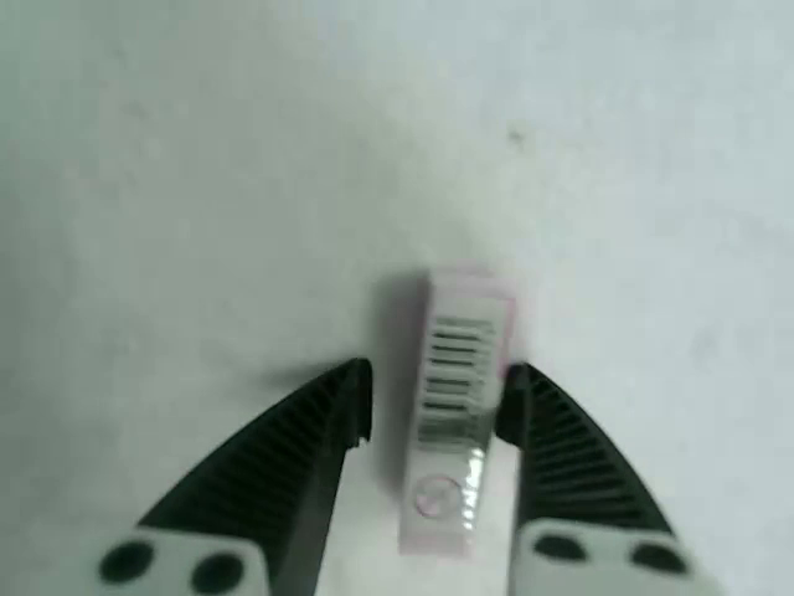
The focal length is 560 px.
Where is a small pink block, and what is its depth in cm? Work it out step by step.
Pixel: (452, 409)
Edge pixels: (437, 551), (475, 274)
Apparent size = √((475 − 437)² + (551 − 274)²) = 280 px
Physical size ≈ 6.6 cm
Depth = focal length × physical size ÷ apparent size = 560 × 6.6 ÷ 280 = 13.2 cm
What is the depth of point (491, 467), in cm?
13.9
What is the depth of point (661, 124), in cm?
11.7
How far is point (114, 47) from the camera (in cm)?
11.1
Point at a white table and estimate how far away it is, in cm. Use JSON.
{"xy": [186, 148], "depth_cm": 11.8}
